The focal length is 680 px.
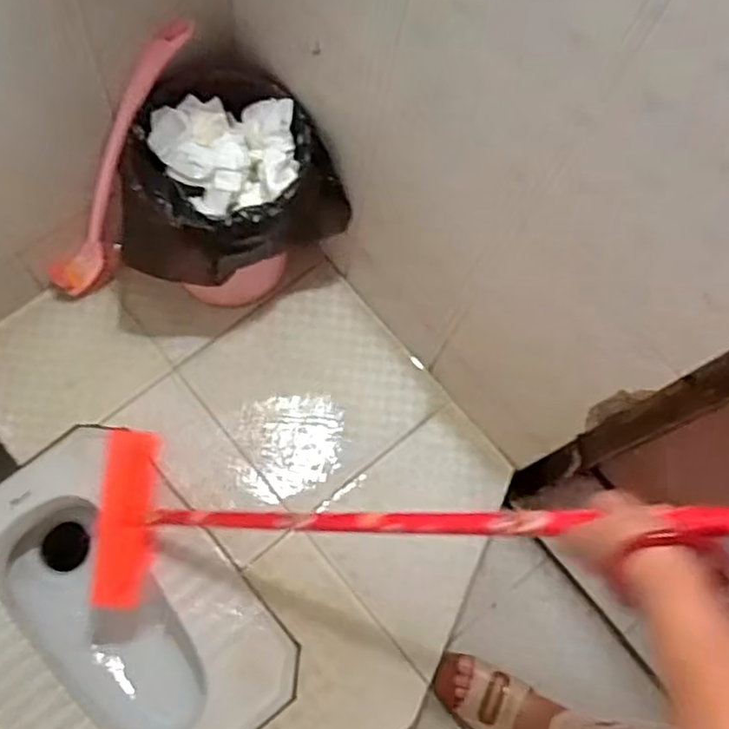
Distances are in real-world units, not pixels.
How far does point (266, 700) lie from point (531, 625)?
17.24 inches

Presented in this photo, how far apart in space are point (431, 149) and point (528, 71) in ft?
0.568

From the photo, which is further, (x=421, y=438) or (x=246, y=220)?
(x=421, y=438)

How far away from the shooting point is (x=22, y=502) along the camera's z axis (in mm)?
914

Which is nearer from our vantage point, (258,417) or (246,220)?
(246,220)

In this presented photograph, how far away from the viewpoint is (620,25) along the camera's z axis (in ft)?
1.631

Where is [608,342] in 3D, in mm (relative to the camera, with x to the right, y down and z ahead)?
(229, -18, 699)

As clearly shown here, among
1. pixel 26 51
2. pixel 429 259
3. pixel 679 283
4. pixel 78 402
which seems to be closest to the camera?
pixel 679 283

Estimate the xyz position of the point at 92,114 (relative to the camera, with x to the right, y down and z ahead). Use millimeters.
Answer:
(-338, -306, 836)

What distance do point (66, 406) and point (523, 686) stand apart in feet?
2.607

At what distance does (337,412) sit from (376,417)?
5.9 centimetres

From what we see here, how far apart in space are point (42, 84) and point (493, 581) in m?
0.931

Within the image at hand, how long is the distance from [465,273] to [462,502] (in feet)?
1.140

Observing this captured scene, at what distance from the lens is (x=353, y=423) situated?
3.371 feet

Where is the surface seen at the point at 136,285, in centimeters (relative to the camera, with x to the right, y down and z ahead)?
(-35.8, -12.3, 104.4)

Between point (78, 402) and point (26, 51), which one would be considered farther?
point (78, 402)

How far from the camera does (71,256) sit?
989 millimetres

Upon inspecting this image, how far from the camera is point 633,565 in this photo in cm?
48.9

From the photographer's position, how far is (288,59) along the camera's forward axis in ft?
2.747

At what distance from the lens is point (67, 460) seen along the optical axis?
95.2 cm

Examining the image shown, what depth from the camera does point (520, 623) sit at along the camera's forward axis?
3.525 ft

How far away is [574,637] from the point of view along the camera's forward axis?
1.063m

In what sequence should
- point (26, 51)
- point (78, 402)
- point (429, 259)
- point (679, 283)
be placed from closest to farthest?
point (679, 283), point (26, 51), point (429, 259), point (78, 402)
